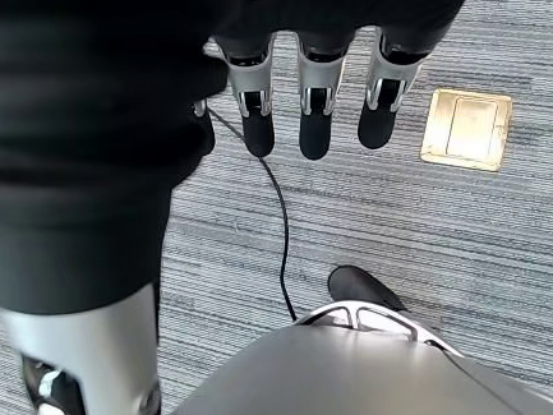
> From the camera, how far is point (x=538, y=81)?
0.541m.
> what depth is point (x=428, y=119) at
0.567m.
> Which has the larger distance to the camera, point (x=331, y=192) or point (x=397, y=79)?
Point (x=331, y=192).
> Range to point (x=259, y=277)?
0.592m.
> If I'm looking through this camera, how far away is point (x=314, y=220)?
0.588m.
